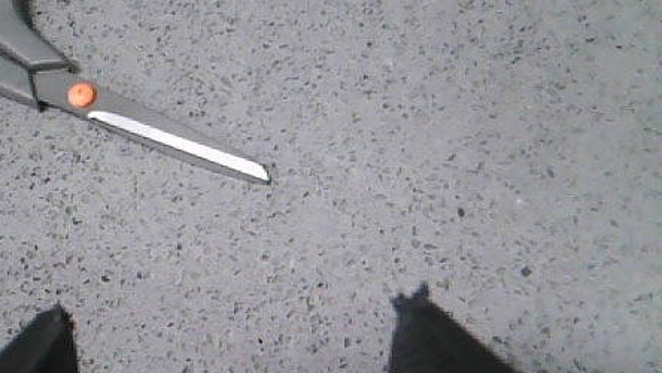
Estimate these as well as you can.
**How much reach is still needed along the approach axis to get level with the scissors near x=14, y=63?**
Roughly 7.5 in ahead of the tips.

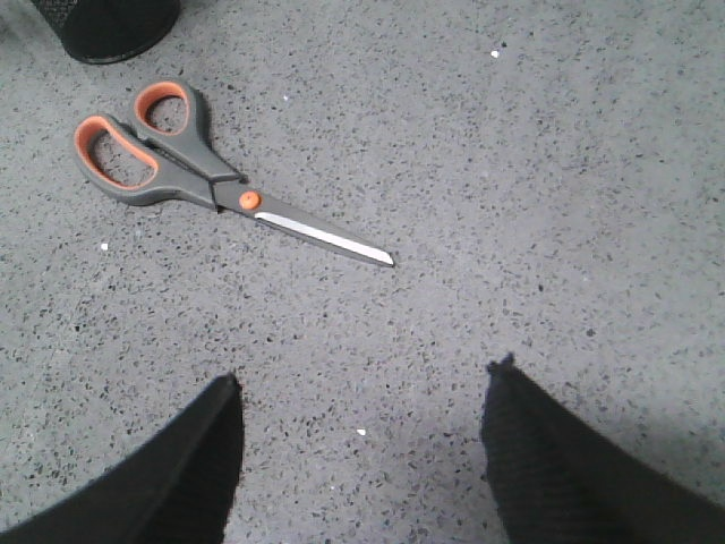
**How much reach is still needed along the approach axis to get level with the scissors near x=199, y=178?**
Roughly 7.4 in ahead of the tips.

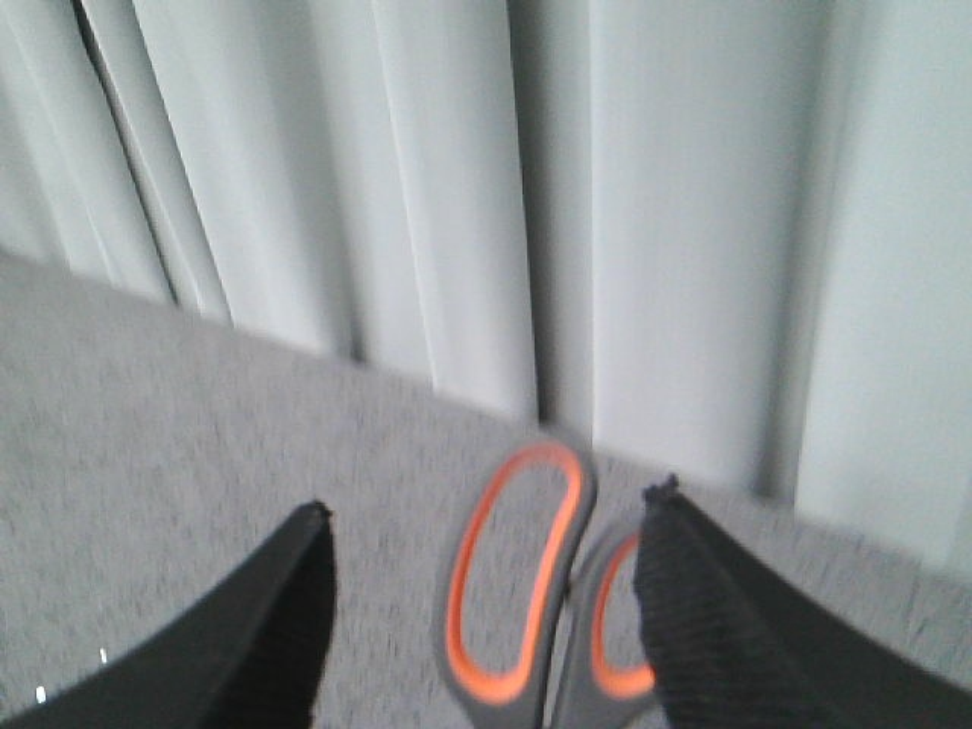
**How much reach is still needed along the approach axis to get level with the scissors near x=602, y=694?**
Roughly 2.0 in ahead of the tips.

